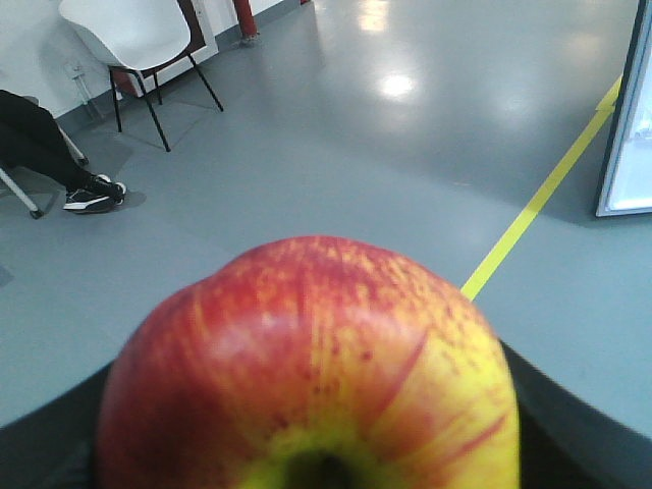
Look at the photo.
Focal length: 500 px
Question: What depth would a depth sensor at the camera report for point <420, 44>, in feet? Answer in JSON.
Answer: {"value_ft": 10.8}

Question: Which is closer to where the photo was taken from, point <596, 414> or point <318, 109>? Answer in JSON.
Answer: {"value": "point <596, 414>"}

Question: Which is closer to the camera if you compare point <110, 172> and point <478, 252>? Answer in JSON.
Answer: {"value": "point <478, 252>"}

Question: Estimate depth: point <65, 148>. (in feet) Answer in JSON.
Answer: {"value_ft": 7.8}

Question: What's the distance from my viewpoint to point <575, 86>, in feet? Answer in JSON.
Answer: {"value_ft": 8.4}

